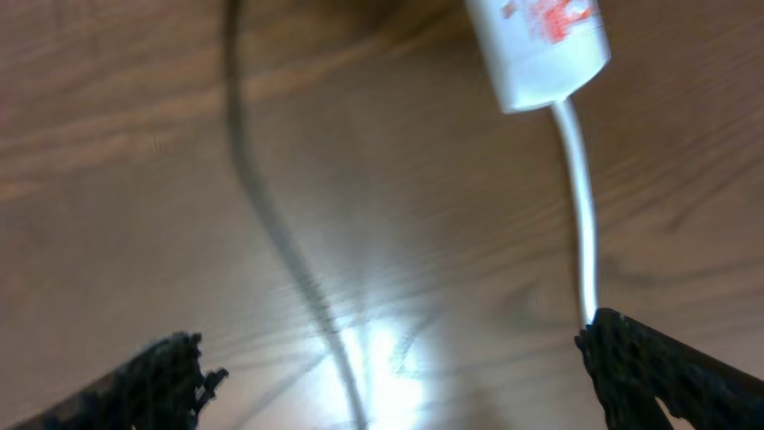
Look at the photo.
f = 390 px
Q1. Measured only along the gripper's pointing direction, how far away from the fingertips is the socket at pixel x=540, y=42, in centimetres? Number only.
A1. 17.9

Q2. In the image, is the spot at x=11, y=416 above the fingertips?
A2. nope

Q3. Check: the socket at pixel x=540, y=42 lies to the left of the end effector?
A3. nope

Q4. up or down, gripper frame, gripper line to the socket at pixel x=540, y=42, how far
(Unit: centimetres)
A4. up by 6.9

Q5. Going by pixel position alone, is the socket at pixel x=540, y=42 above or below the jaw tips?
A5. above

